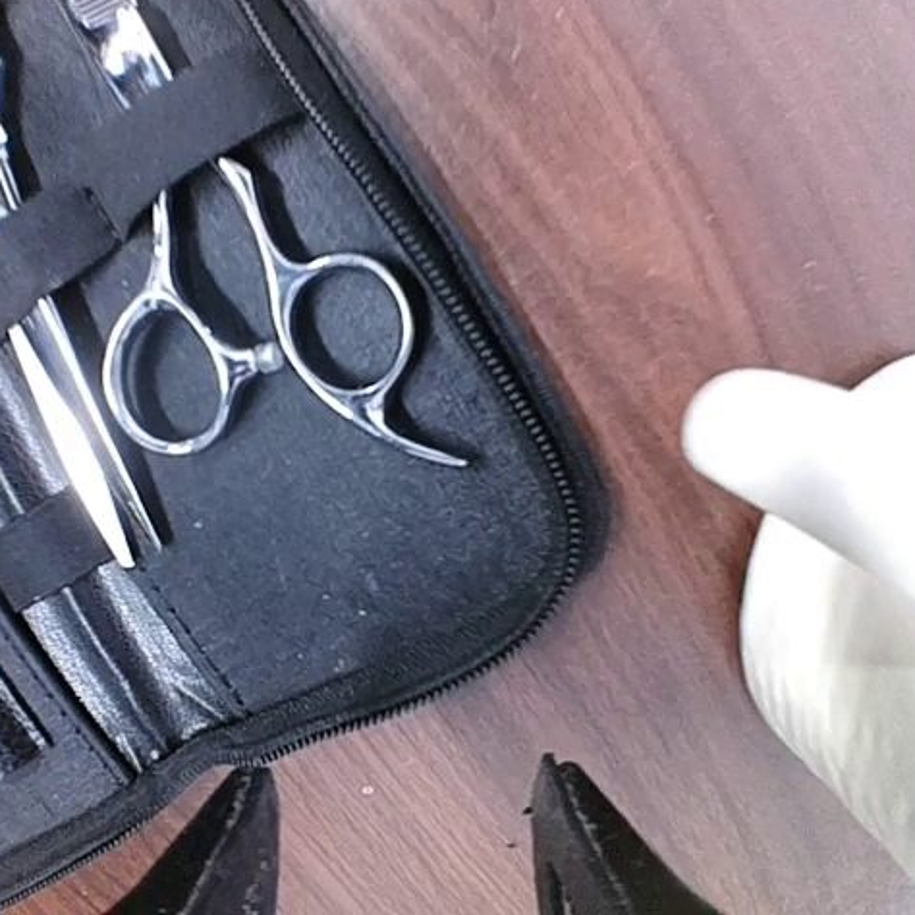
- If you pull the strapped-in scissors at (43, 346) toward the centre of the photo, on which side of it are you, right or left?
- right
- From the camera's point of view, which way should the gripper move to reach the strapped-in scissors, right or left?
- left
